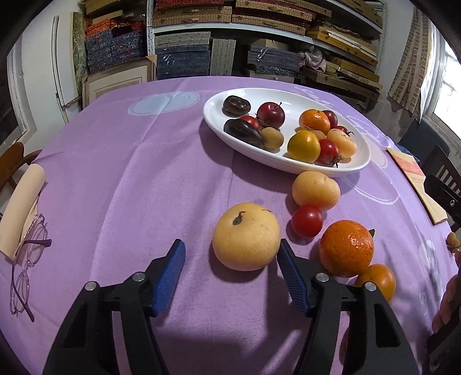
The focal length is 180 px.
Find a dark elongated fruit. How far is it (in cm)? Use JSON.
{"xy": [237, 128], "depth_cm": 16.7}
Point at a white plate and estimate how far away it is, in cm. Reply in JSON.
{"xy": [295, 104], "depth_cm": 30.5}
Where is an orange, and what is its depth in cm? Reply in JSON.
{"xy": [346, 242], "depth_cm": 9.8}
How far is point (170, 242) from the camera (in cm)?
13.1
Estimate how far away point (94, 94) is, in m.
0.866
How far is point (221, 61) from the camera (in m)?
1.000
